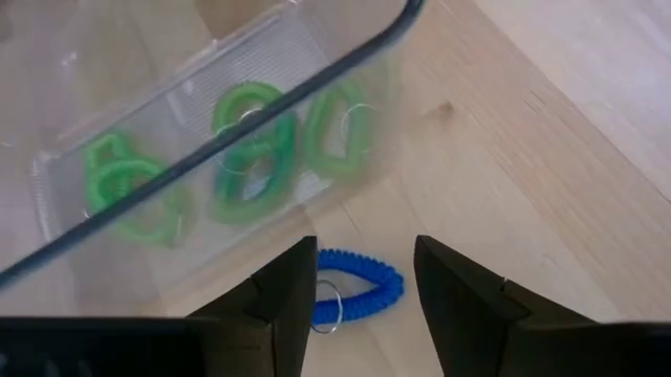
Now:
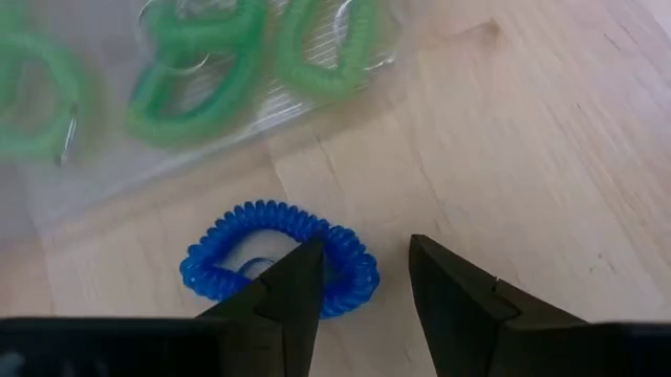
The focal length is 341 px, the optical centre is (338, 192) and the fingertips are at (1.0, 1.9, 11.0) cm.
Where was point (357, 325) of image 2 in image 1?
[389, 326]
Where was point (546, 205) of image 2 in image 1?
[503, 226]
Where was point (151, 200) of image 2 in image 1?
[232, 261]
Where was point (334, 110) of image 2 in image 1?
[347, 182]
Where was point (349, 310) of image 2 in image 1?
[378, 315]
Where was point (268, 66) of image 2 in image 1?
[300, 161]
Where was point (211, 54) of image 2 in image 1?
[261, 159]
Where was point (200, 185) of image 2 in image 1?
[264, 246]
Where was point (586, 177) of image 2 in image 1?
[527, 203]
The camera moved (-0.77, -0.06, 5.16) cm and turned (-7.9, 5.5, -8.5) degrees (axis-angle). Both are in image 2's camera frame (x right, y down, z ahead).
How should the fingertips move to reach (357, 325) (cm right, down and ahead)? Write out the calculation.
Same point in image 1: (389, 326)
Lens distortion: small
With the camera's turn undone = (389, 326) rotated by (7.9, -5.5, 8.5) degrees = (339, 277)
Shift in y = 277 - 325 = -48 px
Pixels from centre = 277 - 192 = 85 px
Depth = (focal length * move down - pixels from centre * move ahead) / shift = (341 * (-0.06) - 85 * 5.16) / (-48) = (-20.46 - 438.6) / (-48) = -459.06 / (-48) = 9.6 cm
Right of the camera = (x - centre x) * depth / focal length = (357 - 338) * 9.6 / 341 = 0.5 cm
Down from the camera = (y - centre y) * depth / focal length = (325 - 192) * 9.6 / 341 = 3.7 cm
From the fingertips = (right, down, depth) - fingertips = (0.5, 3.7, 9.6) - (1.0, 1.9, 11.0) = (-0.5, 1.8, -1.4) cm
Between the fingers? maybe
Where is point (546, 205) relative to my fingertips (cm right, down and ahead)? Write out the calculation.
Same point in image 1: (503, 226)
Lens distortion: small
With the camera's turn undone = (503, 226) rotated by (7.9, -5.5, 8.5) degrees = (460, 199)
Shift in x = 460 - 546 = -86 px
Pixels from centre = 460 - 338 = 122 px
Depth = (focal length * move right - pixels from centre * move ahead) / shift = (341 * (-0.77) - 122 * 5.16) / (-86) = (-262.57 - 629.52) / (-86) = -892.09 / (-86) = 10.4 cm
Right of the camera = (x - centre x) * depth / focal length = (546 - 338) * 10.4 / 341 = 6.3 cm
Down from the camera = (y - centre y) * depth / focal length = (205 - 192) * 10.4 / 341 = 0.4 cm
From the fingertips = (right, down, depth) - fingertips = (6.3, 0.4, 10.4) - (1.0, 1.9, 11.0) = (5.3, -1.5, -0.6) cm
Between the fingers? no
